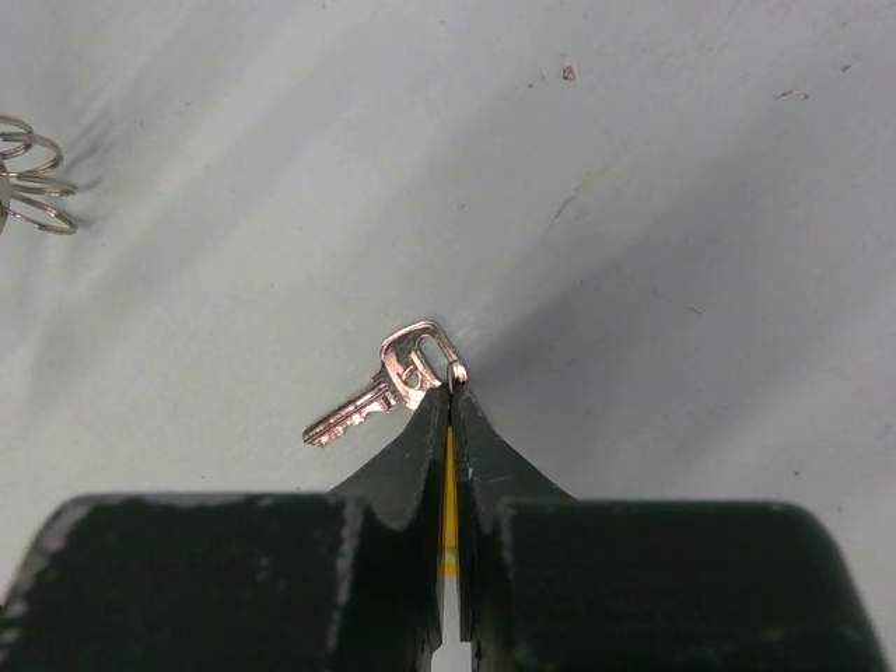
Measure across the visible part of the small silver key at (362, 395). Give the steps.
True span: about 5.1 cm
Edges: (305, 429), (450, 344)
Span in the image = sqrt((450 - 305)^2 + (429 - 344)^2) = 168 px
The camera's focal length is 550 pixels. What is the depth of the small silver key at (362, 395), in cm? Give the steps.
Distance from the camera = focal length * true span / span in the image = 550 * 5.1 / 168 = 16.7 cm
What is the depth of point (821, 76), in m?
0.142
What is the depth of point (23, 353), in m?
0.177
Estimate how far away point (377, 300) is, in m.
0.161
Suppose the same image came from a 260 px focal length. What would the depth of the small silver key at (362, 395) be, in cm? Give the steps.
Distance from the camera = focal length * true span / span in the image = 260 * 5.1 / 168 = 7.9 cm
